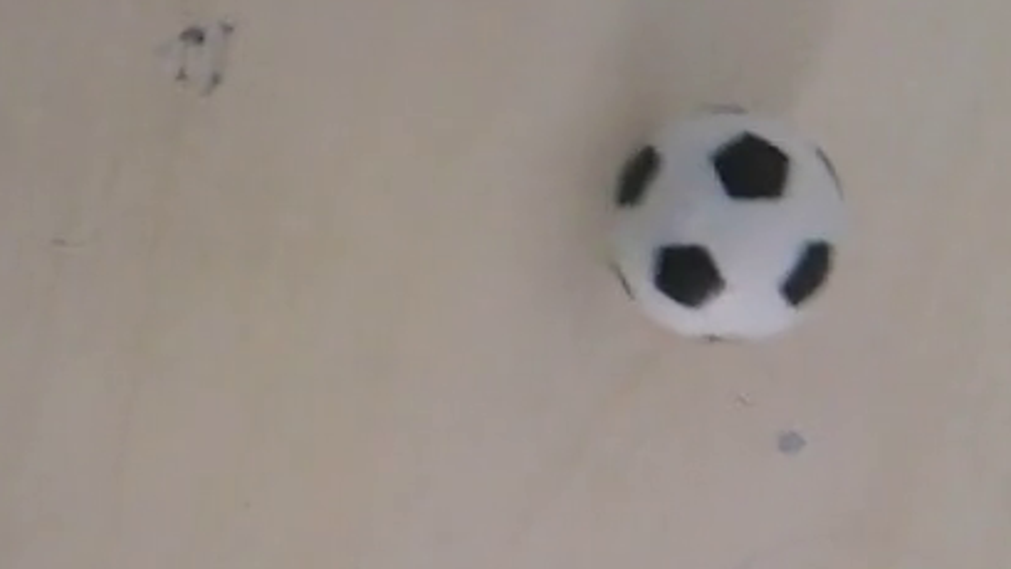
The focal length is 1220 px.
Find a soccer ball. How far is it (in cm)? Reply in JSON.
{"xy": [730, 226], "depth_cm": 17.8}
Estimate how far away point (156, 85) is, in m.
0.19
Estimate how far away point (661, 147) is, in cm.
18.7
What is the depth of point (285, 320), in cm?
20.4
